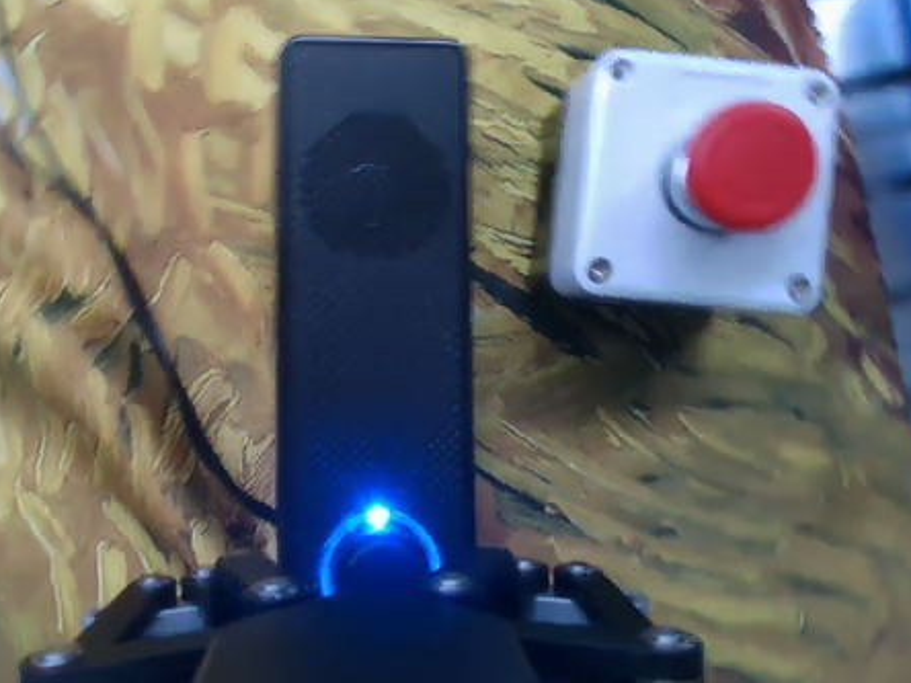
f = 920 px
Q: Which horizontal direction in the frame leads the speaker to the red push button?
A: right
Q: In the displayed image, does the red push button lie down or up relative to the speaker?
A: up
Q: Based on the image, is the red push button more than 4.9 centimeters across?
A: Nope.
